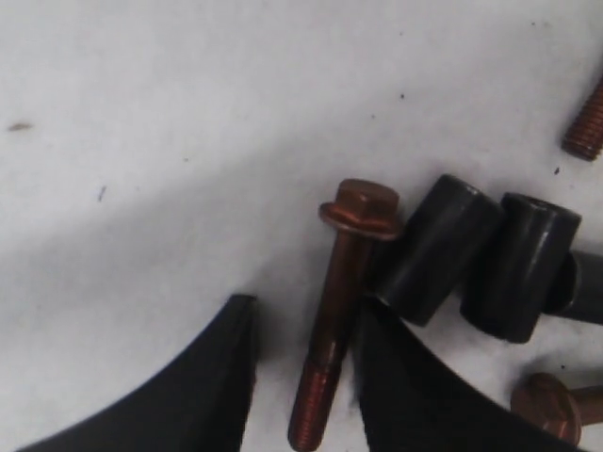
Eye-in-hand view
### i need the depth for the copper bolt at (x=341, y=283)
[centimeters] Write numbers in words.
eleven centimetres

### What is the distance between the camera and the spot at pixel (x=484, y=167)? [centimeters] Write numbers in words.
twelve centimetres

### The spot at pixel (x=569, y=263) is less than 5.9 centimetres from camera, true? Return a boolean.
false

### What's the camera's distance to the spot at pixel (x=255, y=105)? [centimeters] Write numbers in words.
eleven centimetres

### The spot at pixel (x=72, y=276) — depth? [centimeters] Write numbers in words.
eleven centimetres

